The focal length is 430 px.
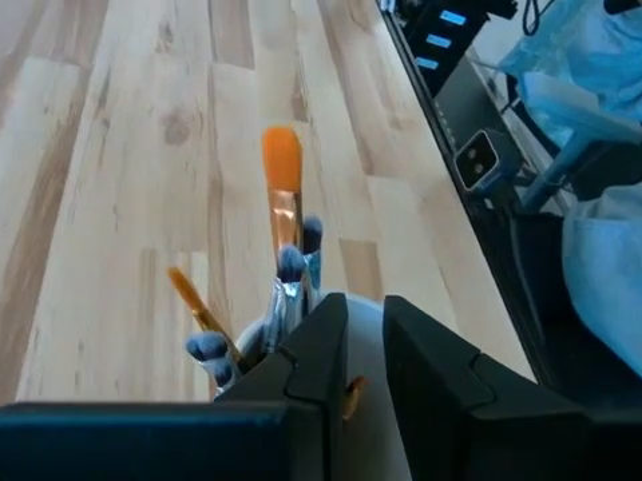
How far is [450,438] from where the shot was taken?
0.206ft

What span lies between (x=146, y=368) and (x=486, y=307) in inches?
9.76

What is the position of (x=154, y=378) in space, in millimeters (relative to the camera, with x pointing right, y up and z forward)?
(-88, -73, 227)

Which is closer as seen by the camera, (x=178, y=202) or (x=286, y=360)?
(x=286, y=360)

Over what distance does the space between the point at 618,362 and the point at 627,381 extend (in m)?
0.026

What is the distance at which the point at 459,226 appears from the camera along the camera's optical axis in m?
0.385

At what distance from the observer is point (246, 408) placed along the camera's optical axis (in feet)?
0.118

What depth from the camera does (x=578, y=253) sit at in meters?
0.631

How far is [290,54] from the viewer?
45.3cm

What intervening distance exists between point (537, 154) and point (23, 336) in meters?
2.494

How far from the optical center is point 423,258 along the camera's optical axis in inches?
13.61

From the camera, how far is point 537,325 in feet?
1.139

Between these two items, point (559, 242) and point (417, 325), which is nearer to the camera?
point (417, 325)

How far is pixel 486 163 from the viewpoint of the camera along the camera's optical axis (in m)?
0.377

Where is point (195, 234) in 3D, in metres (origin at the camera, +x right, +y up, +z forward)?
(-0.083, 0.004, 0.288)

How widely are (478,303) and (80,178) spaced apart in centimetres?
29.9

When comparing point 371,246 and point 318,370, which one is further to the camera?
point 371,246
